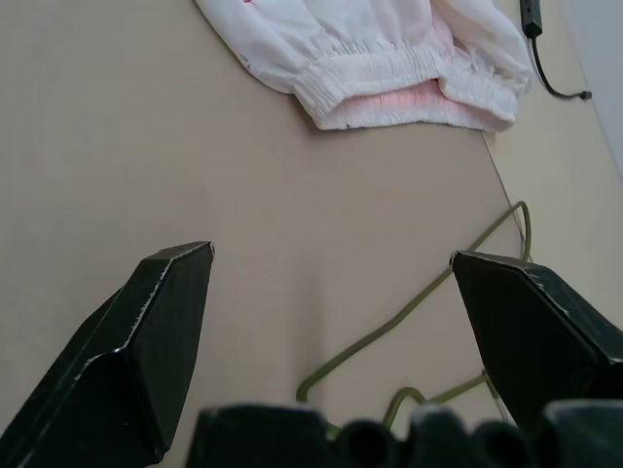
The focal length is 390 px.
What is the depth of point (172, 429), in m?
0.069
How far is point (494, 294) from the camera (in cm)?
8.0
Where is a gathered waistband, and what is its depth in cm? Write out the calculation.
Pixel: (380, 77)
Edge pixels: (405, 47), (405, 121)
Size in pixels = 121 - 47 = 74 px
True size ≈ 4.7 cm
Distance = focal length · true size / size in pixels = 390 · 4.7 / 74 = 24.8 cm
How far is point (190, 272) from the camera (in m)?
0.083
